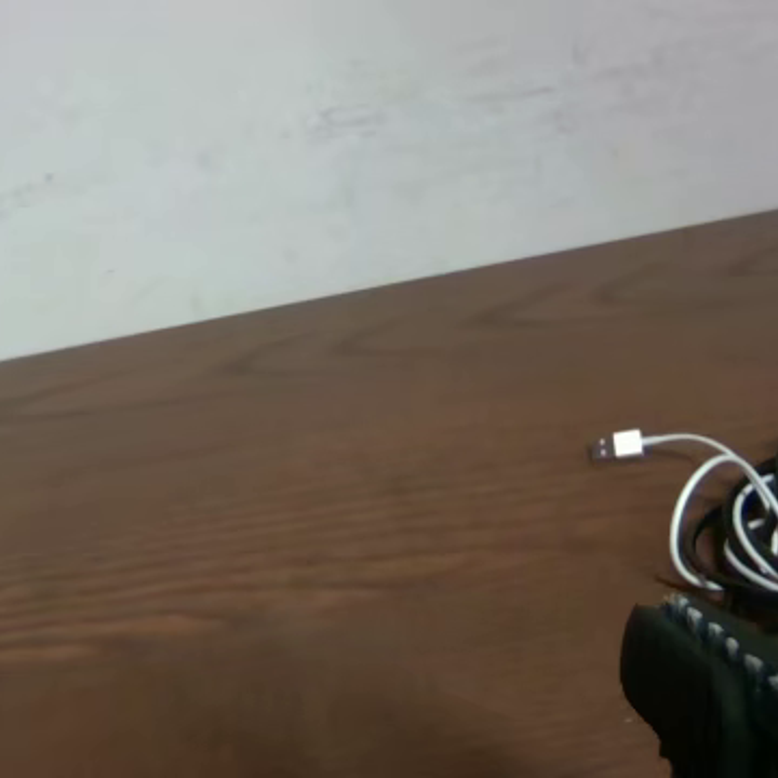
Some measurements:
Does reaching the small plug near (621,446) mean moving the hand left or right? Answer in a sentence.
To center on the small plug near (621,446), the arm must translate right.
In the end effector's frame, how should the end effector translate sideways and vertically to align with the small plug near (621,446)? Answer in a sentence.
To center the small plug near (621,446) on the tool axis, the gripper moves 16.5 centimeters to the right and 11.9 centimeters down.
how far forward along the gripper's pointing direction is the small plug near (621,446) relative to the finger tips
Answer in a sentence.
Along the tool axis, the small plug near (621,446) sits beyond the tool tip by 25.2 centimeters.
